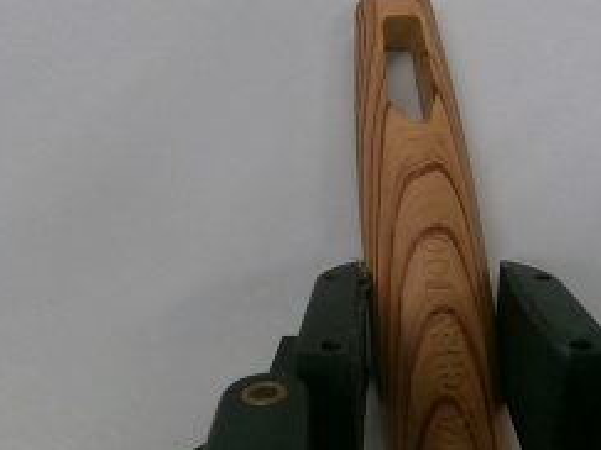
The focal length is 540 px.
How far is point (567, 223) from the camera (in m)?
0.110
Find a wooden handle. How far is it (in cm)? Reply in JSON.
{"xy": [419, 218], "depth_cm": 8.9}
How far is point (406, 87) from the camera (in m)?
0.100
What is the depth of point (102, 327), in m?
0.112
